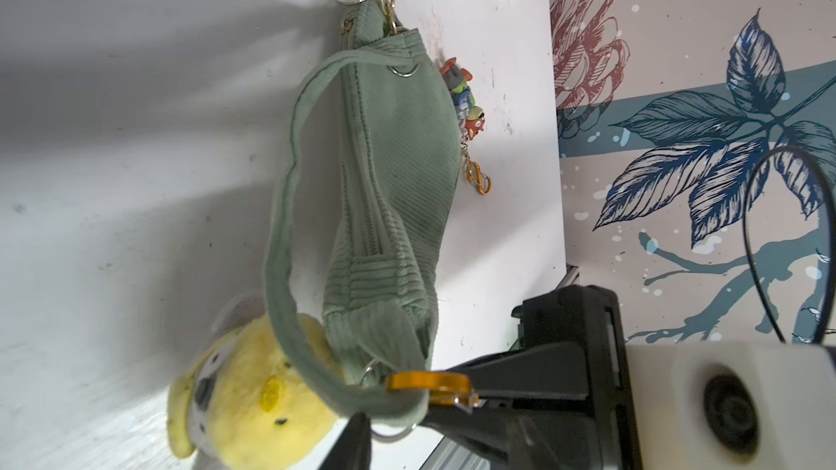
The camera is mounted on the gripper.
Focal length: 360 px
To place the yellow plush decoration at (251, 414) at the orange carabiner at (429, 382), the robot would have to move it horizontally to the right in the image.
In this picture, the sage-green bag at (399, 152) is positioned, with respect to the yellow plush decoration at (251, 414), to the right.
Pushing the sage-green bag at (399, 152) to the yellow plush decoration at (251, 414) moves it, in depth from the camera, closer
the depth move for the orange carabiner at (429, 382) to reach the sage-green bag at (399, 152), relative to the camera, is farther
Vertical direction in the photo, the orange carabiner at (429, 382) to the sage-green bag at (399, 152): up.
